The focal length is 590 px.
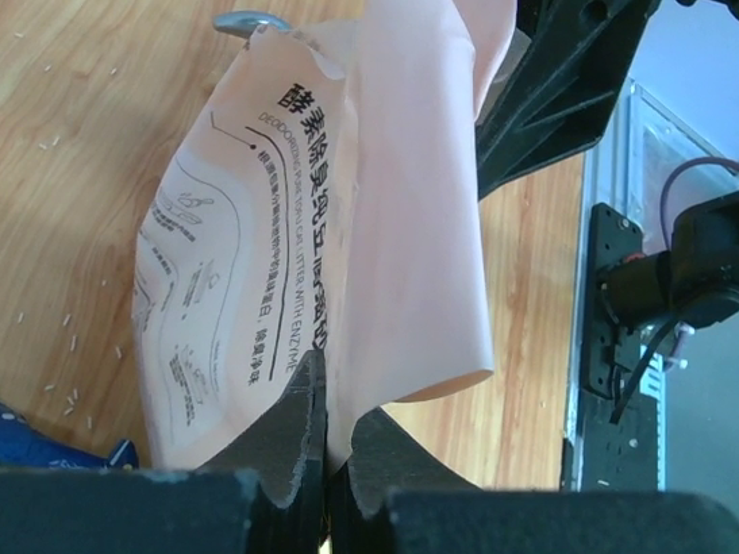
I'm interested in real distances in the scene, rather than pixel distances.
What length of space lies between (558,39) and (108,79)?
0.933ft

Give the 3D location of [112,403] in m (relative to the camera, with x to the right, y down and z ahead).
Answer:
(-0.142, 0.070, 0.310)

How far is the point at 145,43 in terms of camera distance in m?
0.385

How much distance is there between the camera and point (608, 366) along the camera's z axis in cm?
54.0

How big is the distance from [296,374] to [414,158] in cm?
5.1

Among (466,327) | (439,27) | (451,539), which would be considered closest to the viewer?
(451,539)

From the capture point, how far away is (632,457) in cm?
53.0

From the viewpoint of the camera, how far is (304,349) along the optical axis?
148 mm

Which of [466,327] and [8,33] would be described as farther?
[8,33]

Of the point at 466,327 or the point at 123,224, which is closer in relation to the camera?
the point at 466,327

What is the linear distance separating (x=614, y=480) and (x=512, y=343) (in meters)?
0.150

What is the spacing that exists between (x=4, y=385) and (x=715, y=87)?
79.6 centimetres

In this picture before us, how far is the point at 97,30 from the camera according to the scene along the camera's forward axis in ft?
1.208

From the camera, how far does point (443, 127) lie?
115 mm

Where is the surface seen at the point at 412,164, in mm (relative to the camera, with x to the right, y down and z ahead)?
(8, -22, 115)

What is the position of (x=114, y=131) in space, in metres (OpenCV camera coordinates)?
(-0.159, -0.090, 0.356)

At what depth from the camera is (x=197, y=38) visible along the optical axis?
1.342 ft

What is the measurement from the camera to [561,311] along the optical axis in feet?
1.778

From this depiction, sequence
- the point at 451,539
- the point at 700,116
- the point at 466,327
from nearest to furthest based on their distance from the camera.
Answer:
the point at 451,539 < the point at 466,327 < the point at 700,116

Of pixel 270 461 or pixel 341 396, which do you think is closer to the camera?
pixel 270 461

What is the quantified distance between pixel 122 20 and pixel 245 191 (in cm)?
25.7

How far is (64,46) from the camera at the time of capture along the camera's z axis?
0.353m

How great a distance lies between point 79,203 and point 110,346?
0.087 m
